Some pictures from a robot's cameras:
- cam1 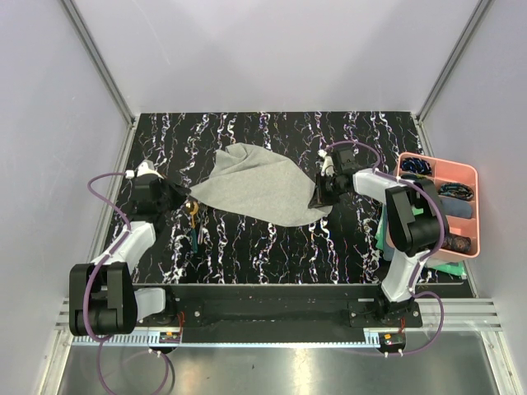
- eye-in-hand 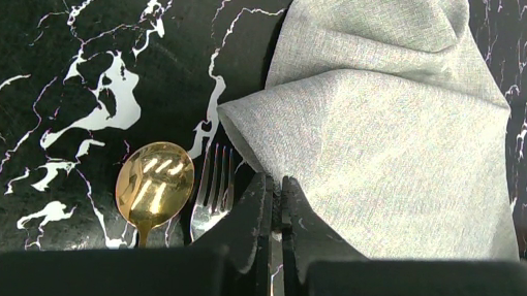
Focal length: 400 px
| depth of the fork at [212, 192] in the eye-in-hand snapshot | 238 millimeters |
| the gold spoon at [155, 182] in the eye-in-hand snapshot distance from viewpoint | 197 millimeters |
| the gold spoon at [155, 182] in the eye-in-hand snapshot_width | 44 millimeters |
